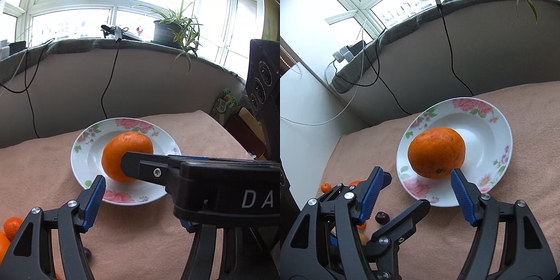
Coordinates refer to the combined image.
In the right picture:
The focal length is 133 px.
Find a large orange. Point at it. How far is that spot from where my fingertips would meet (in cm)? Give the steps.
Where the fingertips would meet: at (416, 172), depth ≈ 12.9 cm
Large orange: at (436, 153), depth ≈ 14.5 cm
Ahead = object depth - fingertip depth = 14.5 - 12.9 = 1.6 cm
Right of the fingertips ≈ 2.2 cm
Down from the fingertips ≈ -1.8 cm
Total distance = √(ahead² + right² + down²) = √(1.6² + 2.2² + (-1.8)²) = 3.3 cm
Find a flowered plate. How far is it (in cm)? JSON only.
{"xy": [503, 129], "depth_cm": 14.7}
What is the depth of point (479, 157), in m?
0.171
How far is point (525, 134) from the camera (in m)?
0.147
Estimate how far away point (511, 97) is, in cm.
19.1
